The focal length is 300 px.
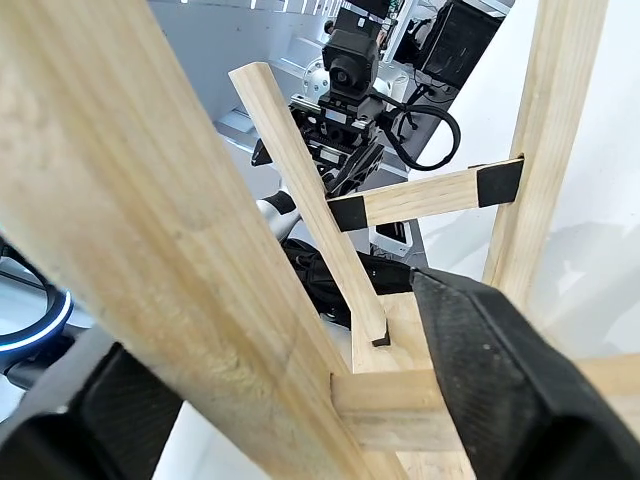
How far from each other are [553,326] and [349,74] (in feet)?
0.924

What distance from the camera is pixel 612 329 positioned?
7.58 inches

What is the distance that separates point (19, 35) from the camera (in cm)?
3.0

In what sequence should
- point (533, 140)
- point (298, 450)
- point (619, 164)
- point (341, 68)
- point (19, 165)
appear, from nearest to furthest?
1. point (19, 165)
2. point (298, 450)
3. point (533, 140)
4. point (619, 164)
5. point (341, 68)

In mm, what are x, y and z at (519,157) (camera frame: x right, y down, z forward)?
(124, -62, 186)

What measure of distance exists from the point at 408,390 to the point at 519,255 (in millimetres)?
159

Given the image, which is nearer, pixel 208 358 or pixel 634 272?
pixel 208 358

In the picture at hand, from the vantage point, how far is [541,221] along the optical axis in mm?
191

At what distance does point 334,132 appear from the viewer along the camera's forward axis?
323mm

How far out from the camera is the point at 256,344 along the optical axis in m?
0.068

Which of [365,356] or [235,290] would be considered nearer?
[235,290]

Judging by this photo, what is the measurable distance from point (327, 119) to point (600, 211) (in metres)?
0.245

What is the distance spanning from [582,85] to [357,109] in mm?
191

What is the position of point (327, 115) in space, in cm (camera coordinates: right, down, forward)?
(1.2, -14.9, 31.5)

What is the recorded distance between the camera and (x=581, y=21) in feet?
0.443

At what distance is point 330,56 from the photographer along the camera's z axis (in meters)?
0.292

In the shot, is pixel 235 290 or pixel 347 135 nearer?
pixel 235 290

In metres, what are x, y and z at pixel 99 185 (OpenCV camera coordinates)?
(-0.034, -0.012, 0.048)

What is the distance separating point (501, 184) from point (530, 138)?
3.0 cm

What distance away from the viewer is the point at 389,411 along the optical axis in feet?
0.297

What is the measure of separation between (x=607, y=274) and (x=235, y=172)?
10.09 inches

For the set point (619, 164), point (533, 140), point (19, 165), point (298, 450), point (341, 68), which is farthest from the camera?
point (341, 68)

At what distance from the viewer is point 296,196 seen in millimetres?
230
